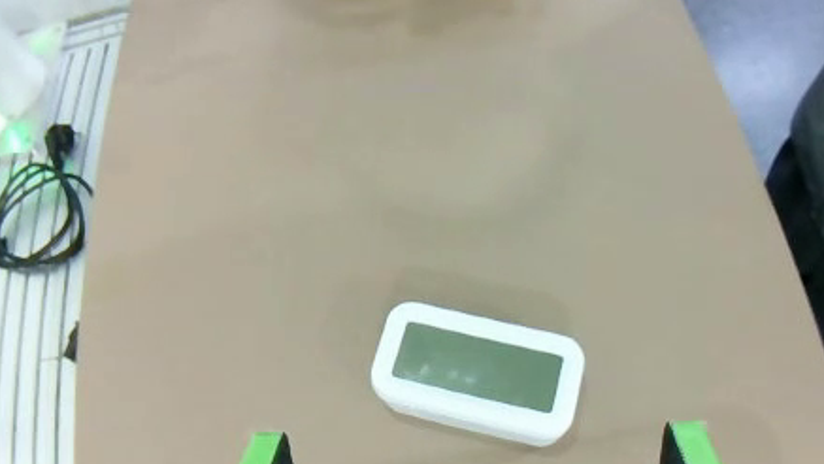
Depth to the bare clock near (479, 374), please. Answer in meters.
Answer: Roughly 0.443 m
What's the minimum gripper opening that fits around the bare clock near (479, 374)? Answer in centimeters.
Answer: Roughly 7.5 cm
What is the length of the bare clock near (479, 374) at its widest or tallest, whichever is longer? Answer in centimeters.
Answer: Roughly 13.6 cm
